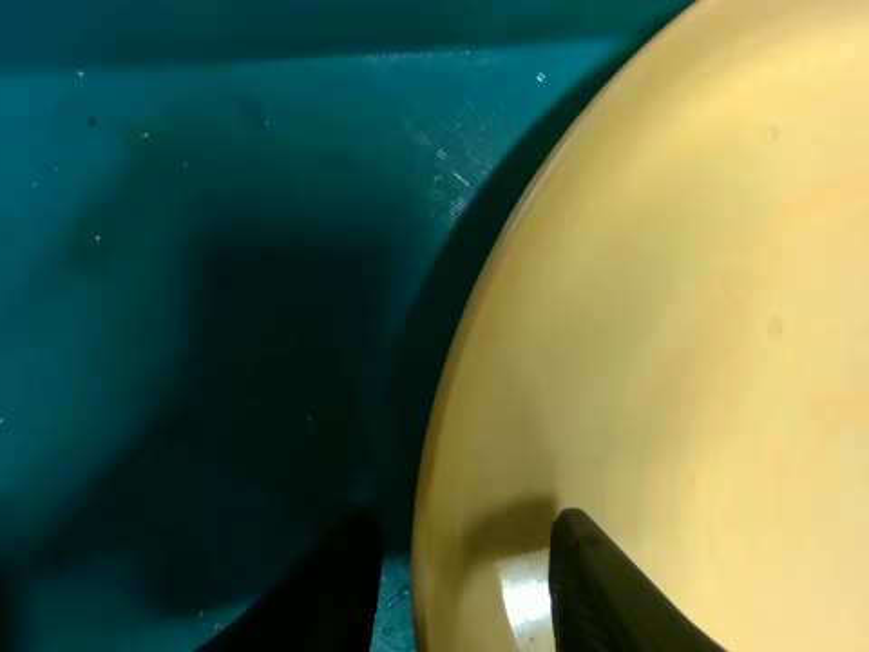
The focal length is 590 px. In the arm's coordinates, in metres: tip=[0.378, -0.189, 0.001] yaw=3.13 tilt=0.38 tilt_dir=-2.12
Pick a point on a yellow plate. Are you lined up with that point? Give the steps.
Yellow plate: at (743, 377)
Where the gripper would land: (459, 535)
Offset right in the picture ≈ 0.052 m
Offset up in the picture ≈ 0.025 m
Picture right, in the arm's axes = (cos(yaw), sin(yaw)) = (cos(3.13), sin(3.13)) = (-1.000, 0.012)
Picture up, in the arm's axes = (-sin(yaw), cos(yaw)) = (-0.012, -1.000)
Move = offset right · picture right + offset up · picture up = 0.052 · (-1.000, 0.012) + 0.025 · (-0.012, -1.000) = (-0.052, -0.024) m
Target = tip + move = (0.378, -0.189) + (-0.052, -0.024) = (0.326, -0.213) m
Length of the move = √((-0.052)² + (-0.024)²) = 0.057 m
Lined up (within 0.02 m)? 0.057 ≥ 0.02, so no
